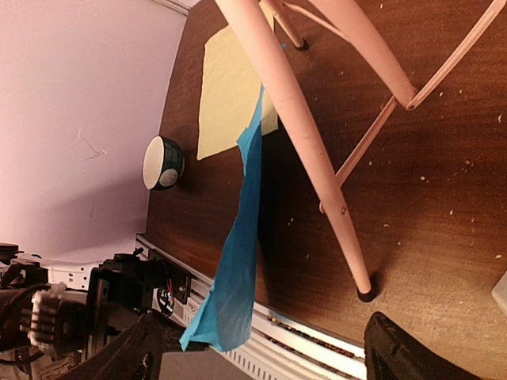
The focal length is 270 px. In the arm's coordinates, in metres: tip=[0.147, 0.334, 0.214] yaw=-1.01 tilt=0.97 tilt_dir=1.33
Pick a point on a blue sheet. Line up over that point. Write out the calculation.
Blue sheet: at (220, 324)
Spot straight below the gripper: (407, 271)
Gap right in the image ≈ -0.096 m
Gap up in the image ≈ -0.027 m
Image right, in the arm's axes = (cos(yaw), sin(yaw)) = (cos(-1.01), sin(-1.01)) = (0.532, -0.847)
Image up, in the arm's axes = (-sin(yaw), cos(yaw)) = (0.847, 0.532)
Move = gap right · image right + gap up · image up = -0.096 · (0.532, -0.847) + (-0.027) · (0.847, 0.532) = (-0.074, 0.067) m
New position = tip + move = (0.147, 0.334) + (-0.074, 0.067) = (0.073, 0.401) m
Distance to move = √((-0.074)² + 0.067²) = 0.100 m
Lined up already (within 0.02 m)? 0.100 ≥ 0.02, so no
